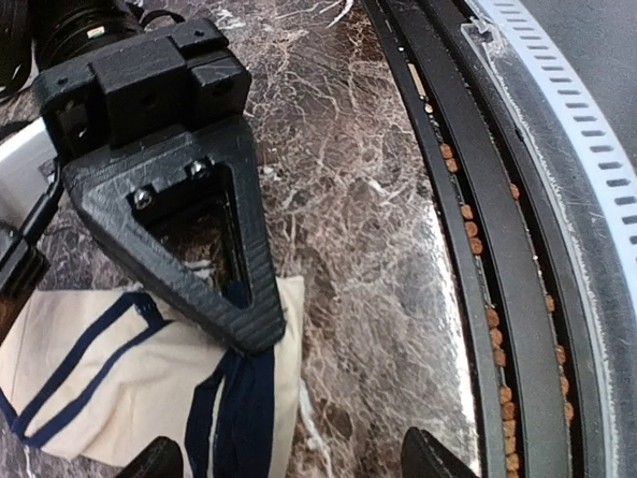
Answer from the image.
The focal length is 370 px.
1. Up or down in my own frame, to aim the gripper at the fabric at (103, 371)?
down
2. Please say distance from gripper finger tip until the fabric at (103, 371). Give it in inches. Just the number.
4.1
